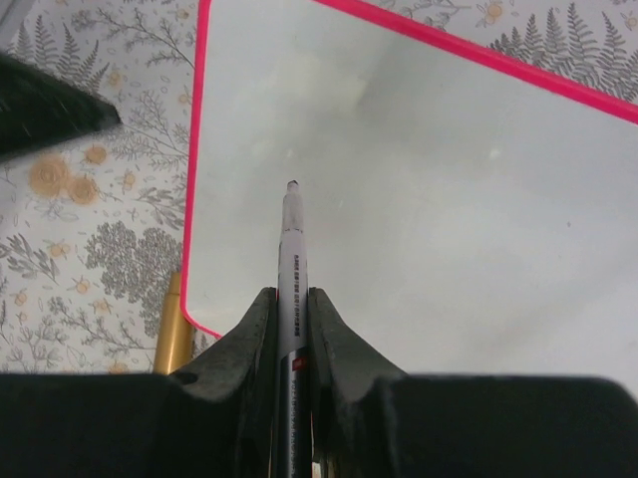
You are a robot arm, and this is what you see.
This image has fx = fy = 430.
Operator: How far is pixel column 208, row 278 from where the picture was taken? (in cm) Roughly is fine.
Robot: about 32 centimeters
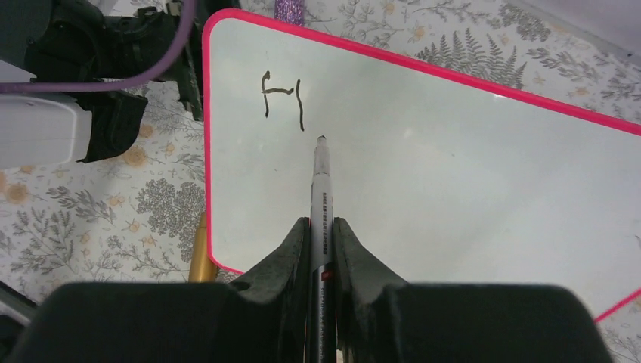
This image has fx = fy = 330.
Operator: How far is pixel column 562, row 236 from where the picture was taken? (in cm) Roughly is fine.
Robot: about 28 centimeters
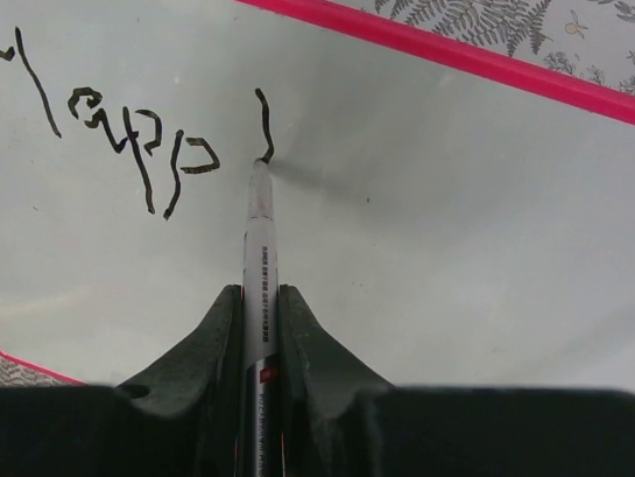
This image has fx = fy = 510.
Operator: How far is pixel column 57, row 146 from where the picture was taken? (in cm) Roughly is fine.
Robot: about 19 centimeters
